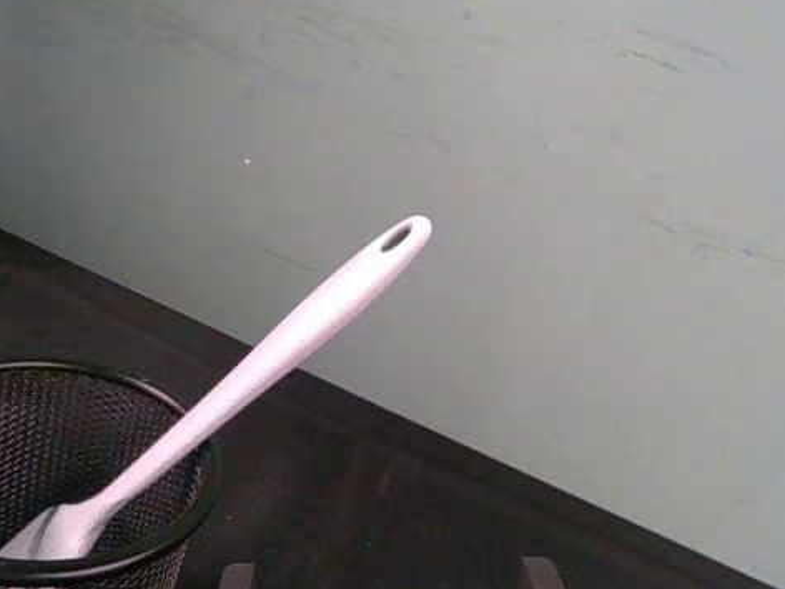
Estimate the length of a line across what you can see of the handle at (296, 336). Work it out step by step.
Real size ≈ 13.4 cm
Opposite edges: (91, 517), (429, 221)
Size in the image = √((429 − 91)² + (517 − 221)²) = 449 px
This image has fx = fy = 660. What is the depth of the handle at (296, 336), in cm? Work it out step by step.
Distance = focal length × real size / size in the image = 660 × 13.4 / 449 = 19.7 cm
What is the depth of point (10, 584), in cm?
15.3
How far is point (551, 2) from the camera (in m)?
0.591
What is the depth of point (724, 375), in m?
0.659
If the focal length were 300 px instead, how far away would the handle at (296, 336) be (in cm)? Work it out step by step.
Distance = focal length × real size / size in the image = 300 × 13.4 / 449 = 9.0 cm
